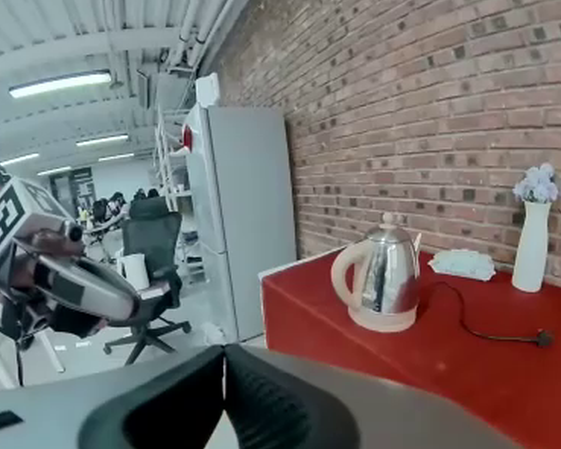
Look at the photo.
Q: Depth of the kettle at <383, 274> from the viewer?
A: It's roughly 47.0 cm from the lens.
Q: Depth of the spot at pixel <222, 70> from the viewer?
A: It's roughly 218.6 cm from the lens.
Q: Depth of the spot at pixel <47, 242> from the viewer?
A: It's roughly 14.9 cm from the lens.
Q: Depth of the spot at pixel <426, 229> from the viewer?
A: It's roughly 88.9 cm from the lens.
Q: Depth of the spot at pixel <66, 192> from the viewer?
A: It's roughly 339.1 cm from the lens.
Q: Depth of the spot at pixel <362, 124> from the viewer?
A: It's roughly 104.3 cm from the lens.
